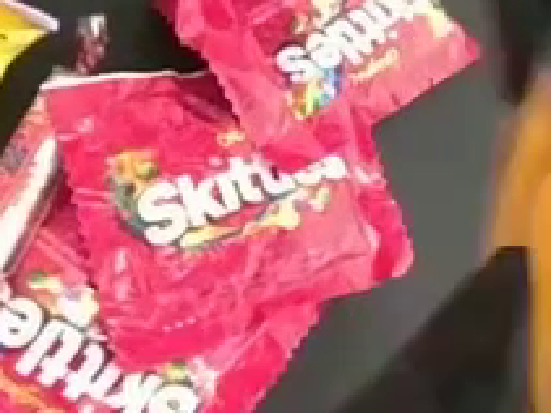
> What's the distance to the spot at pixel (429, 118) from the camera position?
around 25.5 centimeters
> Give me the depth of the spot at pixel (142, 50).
around 23.9 centimeters
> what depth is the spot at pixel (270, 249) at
around 23.0 centimeters
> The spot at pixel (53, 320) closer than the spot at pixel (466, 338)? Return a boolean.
false
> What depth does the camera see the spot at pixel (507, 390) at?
around 7.4 centimeters
